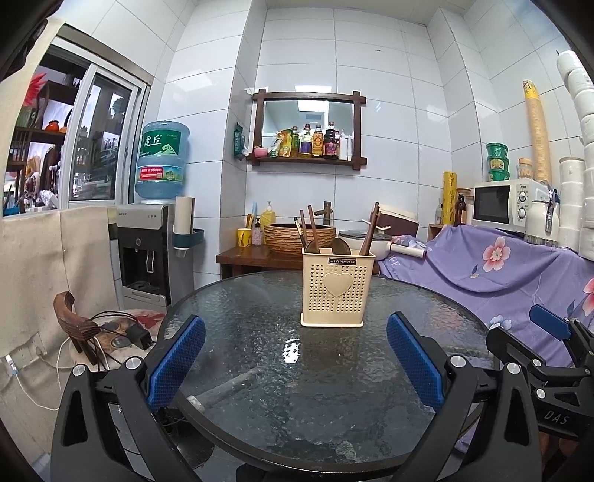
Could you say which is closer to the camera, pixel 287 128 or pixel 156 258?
pixel 156 258

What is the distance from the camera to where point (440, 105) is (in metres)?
1.234

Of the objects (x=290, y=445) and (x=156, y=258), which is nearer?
(x=290, y=445)

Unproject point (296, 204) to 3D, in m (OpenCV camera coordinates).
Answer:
(0.000, -0.291, 1.467)

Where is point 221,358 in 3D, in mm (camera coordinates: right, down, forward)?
(-122, 177, 324)

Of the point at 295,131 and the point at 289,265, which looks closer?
the point at 289,265

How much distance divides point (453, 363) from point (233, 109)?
4.484 feet

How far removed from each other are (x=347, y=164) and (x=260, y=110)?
70.7cm

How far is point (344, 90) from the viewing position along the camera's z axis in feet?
4.265

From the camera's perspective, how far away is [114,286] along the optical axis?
865 millimetres

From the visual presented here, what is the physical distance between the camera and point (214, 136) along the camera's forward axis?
3.404 feet

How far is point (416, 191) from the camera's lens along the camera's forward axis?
1385 millimetres

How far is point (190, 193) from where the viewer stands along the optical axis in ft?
3.605

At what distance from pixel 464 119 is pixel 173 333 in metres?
1.866

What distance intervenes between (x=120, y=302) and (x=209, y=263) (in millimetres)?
557

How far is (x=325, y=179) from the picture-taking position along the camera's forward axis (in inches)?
56.17

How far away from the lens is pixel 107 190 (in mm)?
828

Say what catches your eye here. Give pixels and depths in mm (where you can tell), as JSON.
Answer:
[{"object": "cream perforated utensil holder", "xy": [337, 289], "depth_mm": 436}, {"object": "wooden side table", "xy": [256, 257], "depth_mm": 1086}, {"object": "purple floral cloth", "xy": [501, 274]}, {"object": "round glass table", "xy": [259, 370]}, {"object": "microwave", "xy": [505, 202]}, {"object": "water dispenser", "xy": [148, 252]}]
